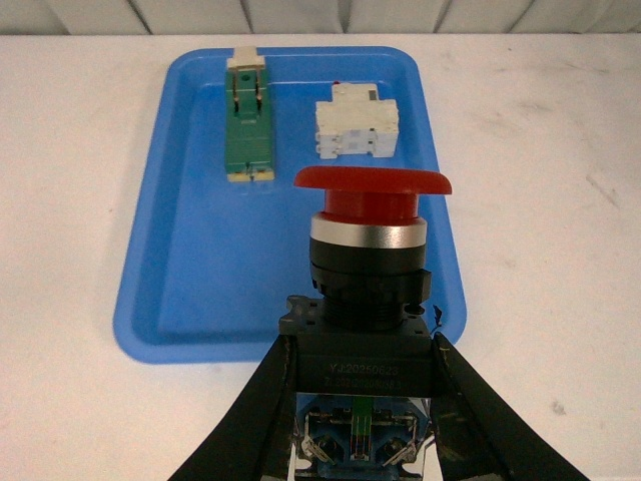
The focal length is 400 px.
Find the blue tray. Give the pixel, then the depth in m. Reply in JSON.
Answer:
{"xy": [201, 250], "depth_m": 0.351}

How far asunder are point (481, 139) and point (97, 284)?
0.390m

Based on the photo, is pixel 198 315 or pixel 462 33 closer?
pixel 198 315

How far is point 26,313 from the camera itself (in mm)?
325

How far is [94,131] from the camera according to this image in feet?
1.357

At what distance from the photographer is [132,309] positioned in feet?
0.964

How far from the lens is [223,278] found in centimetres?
33.8

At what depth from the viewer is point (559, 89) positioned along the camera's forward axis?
0.447 m

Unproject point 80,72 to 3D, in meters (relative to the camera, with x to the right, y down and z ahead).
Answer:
(-0.273, -0.198, 0.451)

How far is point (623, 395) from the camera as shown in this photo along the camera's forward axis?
0.982ft

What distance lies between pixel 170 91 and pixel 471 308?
1.144 ft

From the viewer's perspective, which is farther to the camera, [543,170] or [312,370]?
[543,170]

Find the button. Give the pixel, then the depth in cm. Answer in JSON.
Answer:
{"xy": [371, 215], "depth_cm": 9.1}

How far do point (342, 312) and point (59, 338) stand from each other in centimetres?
31.2

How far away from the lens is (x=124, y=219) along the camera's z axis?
1.200 feet

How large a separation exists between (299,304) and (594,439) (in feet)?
0.976

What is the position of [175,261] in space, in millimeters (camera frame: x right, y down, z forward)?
(-125, 13, 345)

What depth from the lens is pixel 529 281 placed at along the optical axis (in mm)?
341

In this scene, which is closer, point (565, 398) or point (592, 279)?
point (565, 398)
